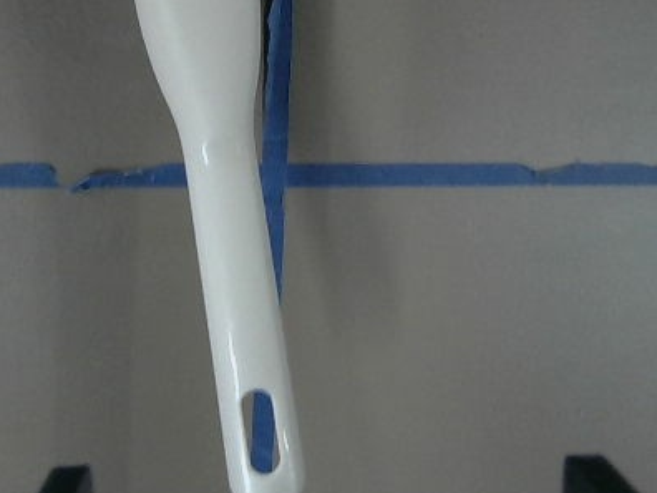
What's the front-to-back distance from point (87,105) to point (493,397), relative to the camera?
A: 0.081 m
B: 0.047 m
Answer: A
For the white brush at (204,100) and point (445,299), whose distance to the camera is larger?
A: point (445,299)
B: the white brush at (204,100)
Answer: A
Depth order question: does point (609,98) come after point (0,138) going away from the camera?
A: Yes
B: No
Answer: A
